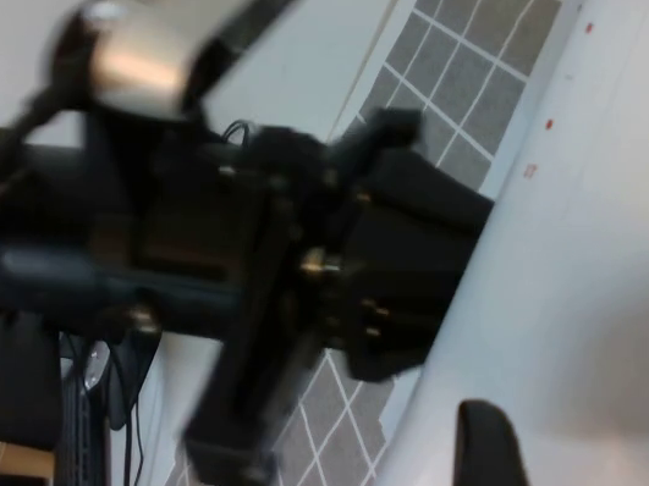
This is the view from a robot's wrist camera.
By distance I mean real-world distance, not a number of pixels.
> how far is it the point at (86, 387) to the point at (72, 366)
51 millimeters
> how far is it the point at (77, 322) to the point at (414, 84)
299 millimeters
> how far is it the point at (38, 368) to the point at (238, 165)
699 millimeters
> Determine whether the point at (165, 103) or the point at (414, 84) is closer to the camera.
The point at (165, 103)
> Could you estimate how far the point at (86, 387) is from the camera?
1016 millimeters
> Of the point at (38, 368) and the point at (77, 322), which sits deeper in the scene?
The point at (38, 368)
